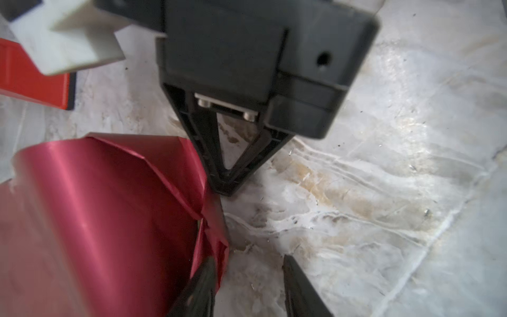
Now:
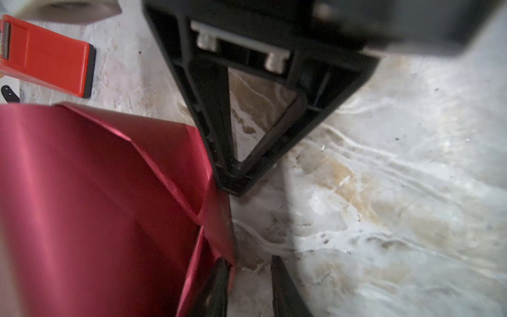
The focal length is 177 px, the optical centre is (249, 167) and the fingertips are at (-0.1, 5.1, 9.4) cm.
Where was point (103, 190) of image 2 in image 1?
[125, 199]
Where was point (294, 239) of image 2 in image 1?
[272, 223]
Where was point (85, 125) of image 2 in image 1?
[110, 150]
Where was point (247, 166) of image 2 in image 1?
[234, 174]
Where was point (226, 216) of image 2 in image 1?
[219, 212]
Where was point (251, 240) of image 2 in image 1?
[240, 228]
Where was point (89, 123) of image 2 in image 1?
[113, 148]
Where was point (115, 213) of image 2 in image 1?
[135, 215]
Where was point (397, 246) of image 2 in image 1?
[342, 220]
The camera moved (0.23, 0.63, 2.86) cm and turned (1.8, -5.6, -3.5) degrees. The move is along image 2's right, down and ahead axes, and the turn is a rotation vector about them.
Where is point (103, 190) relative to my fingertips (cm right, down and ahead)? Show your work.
Same point in image 1: (125, 199)
Lens distortion: small
Without the rotation = (125, 199) rotated by (-1.8, 5.6, 3.5) degrees = (147, 196)
Disparity in x = 147 - 103 = 44 px
Pixels from centre = 147 - 249 = -102 px
Depth = (focal length × move right - pixels from centre × move ahead) / disparity = (177 × 0.23 - (-102) × 2.86) / 44 = (40.71 - (-291.72)) / 44 = 332.43 / 44 = 7.6 cm
Right of the camera = (x - centre x) × depth / focal length = (103 - 249) × 7.6 / 177 = -6.3 cm
Down from the camera = (y - centre y) × depth / focal length = (190 - 167) × 7.6 / 177 = 1.0 cm
Offset = (right, down, depth) - fingertips = (-6.3, 1.0, 7.6) - (-0.1, 5.1, 9.4) = (-6.2, -4.1, -1.8) cm
Between the fingers? no
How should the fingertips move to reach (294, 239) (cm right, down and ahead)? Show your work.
Same point in image 1: (272, 223)
Lens distortion: small
Without the rotation = (272, 223) rotated by (-1.8, 5.6, 3.5) degrees = (286, 232)
Disparity in x = 286 - 294 = -8 px, too small to triangulate
Depth by eye ≈ 10.3 cm
Right of the camera ≈ 2.6 cm
Down from the camera ≈ 3.9 cm
Offset = (right, down, depth) - fingertips = (2.6, 3.9, 10.3) - (-0.1, 5.1, 9.4) = (2.7, -1.2, 0.9) cm
Between the fingers? maybe
